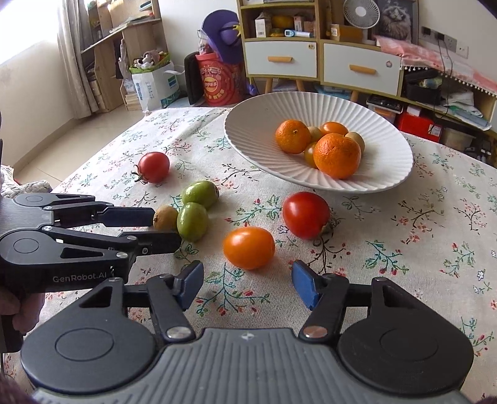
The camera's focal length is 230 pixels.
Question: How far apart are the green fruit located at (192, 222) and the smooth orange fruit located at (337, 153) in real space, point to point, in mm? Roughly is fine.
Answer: 128 mm

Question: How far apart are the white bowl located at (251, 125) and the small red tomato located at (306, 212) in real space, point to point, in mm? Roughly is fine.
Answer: 135 mm

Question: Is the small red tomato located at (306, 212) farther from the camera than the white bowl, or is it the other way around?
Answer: the white bowl

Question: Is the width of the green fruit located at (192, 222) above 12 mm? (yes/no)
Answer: yes

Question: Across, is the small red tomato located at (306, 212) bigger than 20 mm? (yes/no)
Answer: yes

